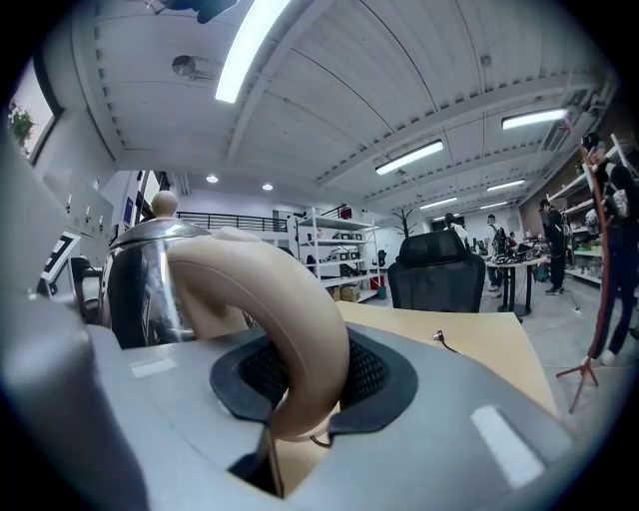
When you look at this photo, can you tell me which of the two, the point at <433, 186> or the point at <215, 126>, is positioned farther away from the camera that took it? point at <433, 186>
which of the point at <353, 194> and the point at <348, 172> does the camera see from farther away point at <353, 194>
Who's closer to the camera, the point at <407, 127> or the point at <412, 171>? point at <407, 127>
